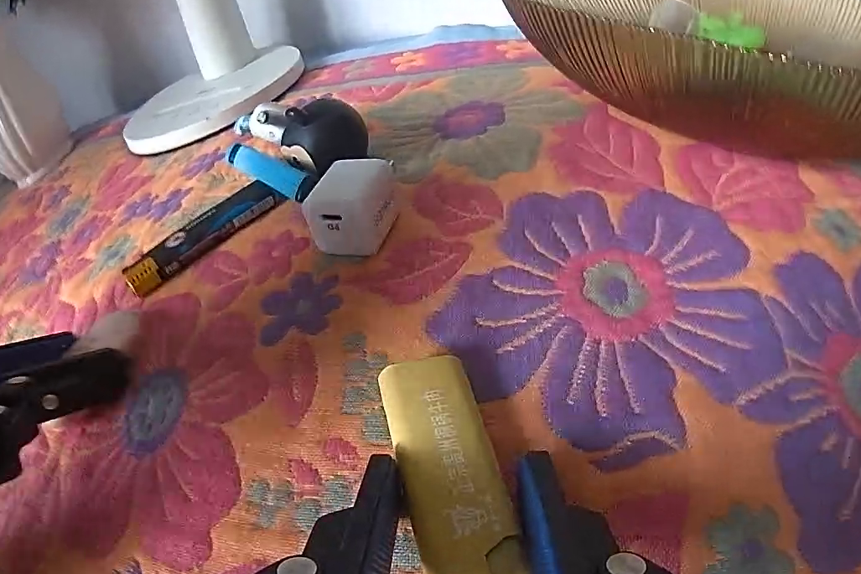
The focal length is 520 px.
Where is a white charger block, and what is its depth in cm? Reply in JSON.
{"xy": [352, 207], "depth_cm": 17.3}
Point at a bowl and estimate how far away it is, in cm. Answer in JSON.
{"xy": [846, 79], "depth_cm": 11.6}
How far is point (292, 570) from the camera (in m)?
0.07
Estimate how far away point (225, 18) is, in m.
0.32
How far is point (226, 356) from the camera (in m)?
0.17
